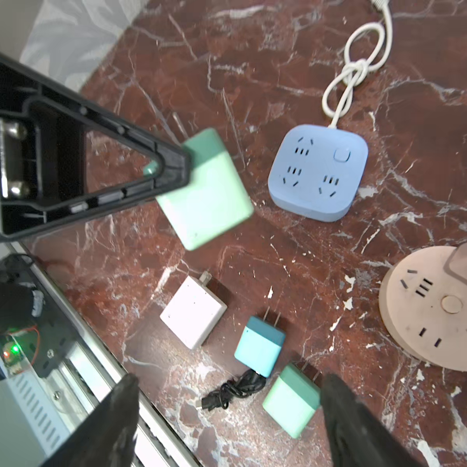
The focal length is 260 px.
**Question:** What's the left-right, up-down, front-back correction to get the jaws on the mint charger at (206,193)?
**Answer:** Left: 8 millimeters, then up: 47 millimeters, then forward: 60 millimeters

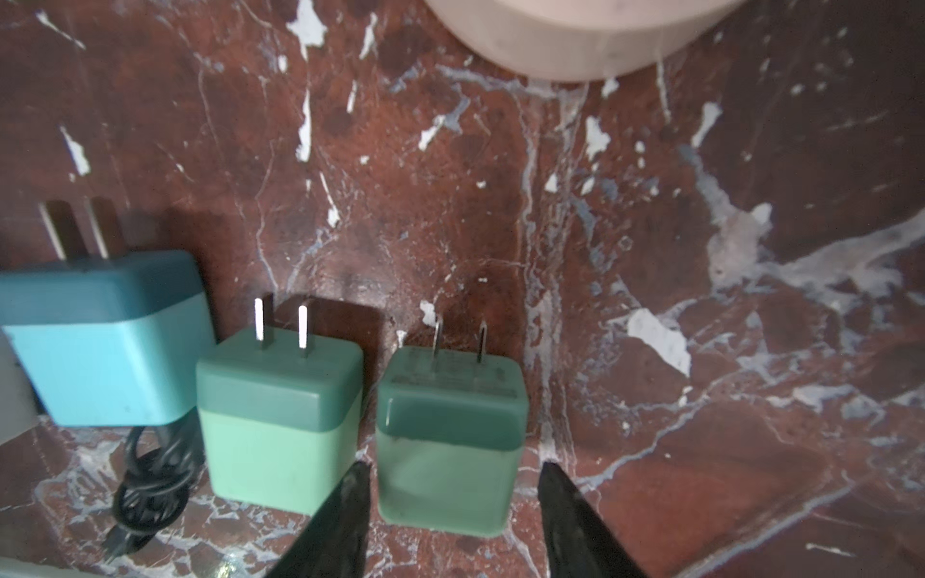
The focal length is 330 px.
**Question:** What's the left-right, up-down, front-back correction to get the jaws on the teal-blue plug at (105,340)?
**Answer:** Left: 90 millimeters, then up: 38 millimeters, then forward: 11 millimeters

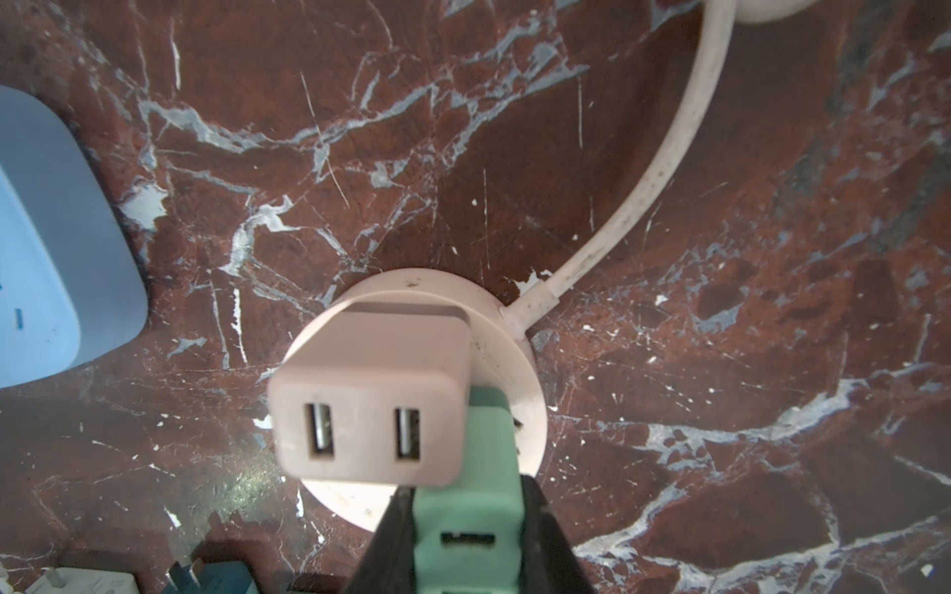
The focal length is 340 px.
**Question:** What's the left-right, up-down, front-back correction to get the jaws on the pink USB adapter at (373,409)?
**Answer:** Left: 17 millimeters, then up: 39 millimeters, then back: 11 millimeters

